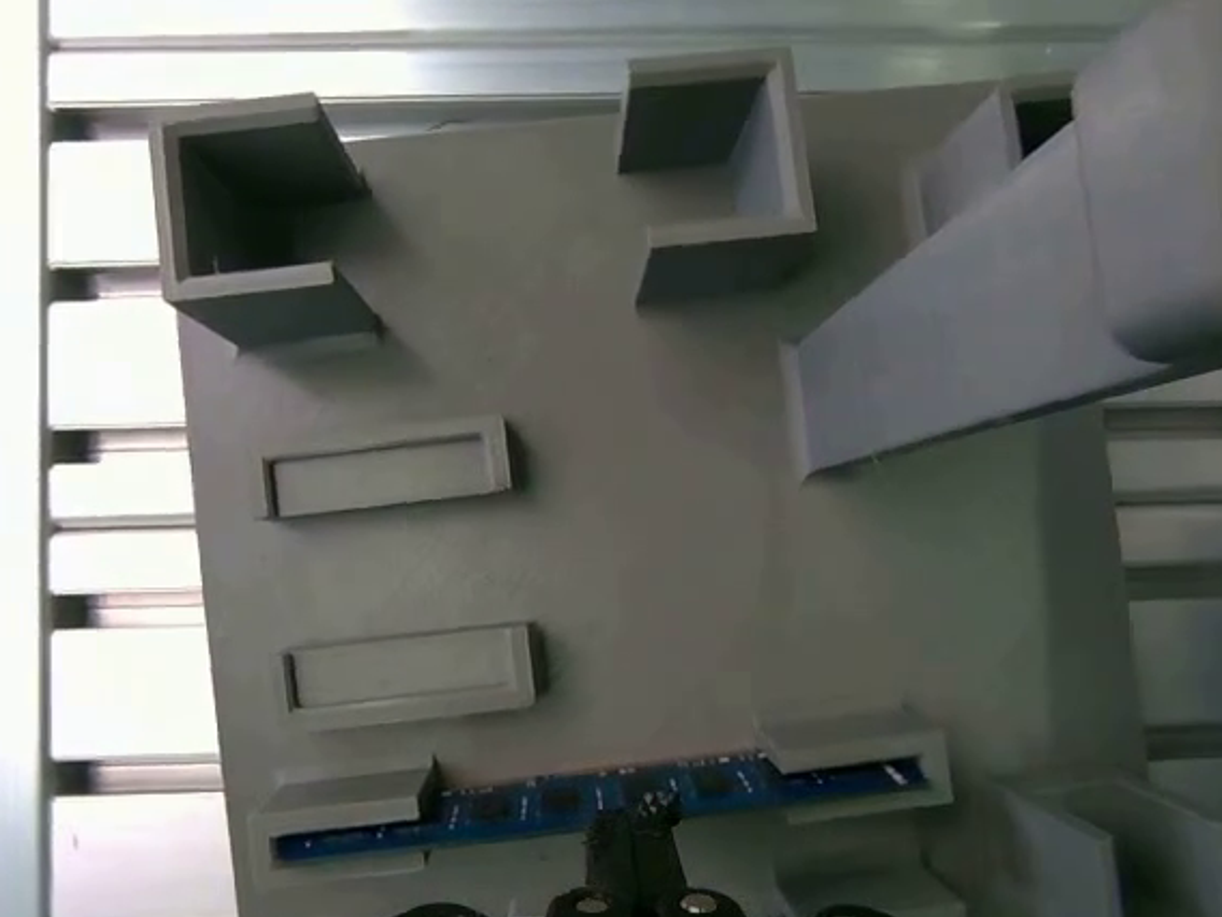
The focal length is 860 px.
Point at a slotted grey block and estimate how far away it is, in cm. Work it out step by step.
Position in the image: (246, 171)
Edges: (253, 100), (272, 345)
Apparent span = √((272 − 253)² + (345 − 100)²) = 246 px
Actual span ≈ 5.2 cm
Distance from the camera = focal length × actual span ÷ apparent span = 860 × 5.2 ÷ 246 = 18.2 cm
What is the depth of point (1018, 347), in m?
0.096
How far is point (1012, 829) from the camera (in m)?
0.191
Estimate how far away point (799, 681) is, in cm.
19.9
